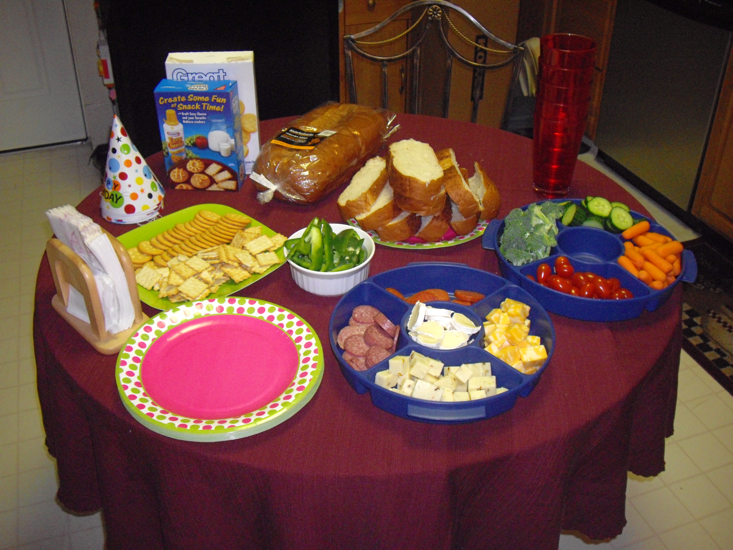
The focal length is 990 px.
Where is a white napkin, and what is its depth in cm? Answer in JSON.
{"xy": [97, 263], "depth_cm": 118.8}
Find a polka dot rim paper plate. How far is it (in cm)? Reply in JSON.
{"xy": [226, 371], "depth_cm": 118.8}
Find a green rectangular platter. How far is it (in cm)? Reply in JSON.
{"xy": [183, 218], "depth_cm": 147.1}
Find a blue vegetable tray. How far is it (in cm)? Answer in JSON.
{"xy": [449, 357], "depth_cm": 116.0}
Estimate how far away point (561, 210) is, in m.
1.418
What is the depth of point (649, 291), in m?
1.261
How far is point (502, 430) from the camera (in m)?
1.118
